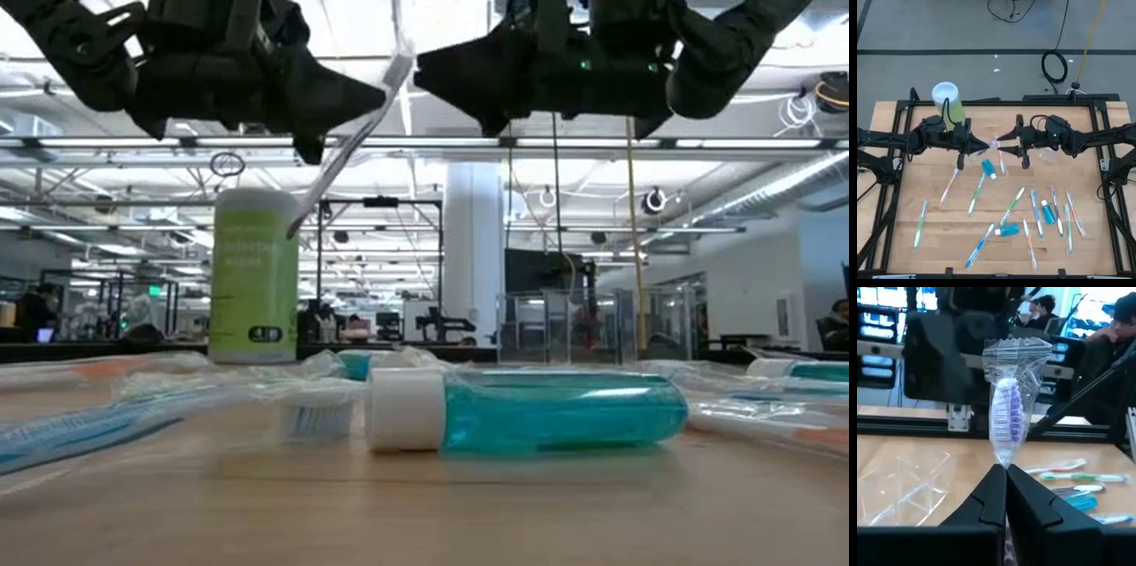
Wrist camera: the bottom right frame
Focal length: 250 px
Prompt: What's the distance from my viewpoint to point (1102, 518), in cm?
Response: 41.7

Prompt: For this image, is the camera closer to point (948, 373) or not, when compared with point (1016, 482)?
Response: No.

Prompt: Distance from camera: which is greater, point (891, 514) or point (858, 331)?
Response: point (891, 514)

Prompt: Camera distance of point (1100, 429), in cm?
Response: 71.1

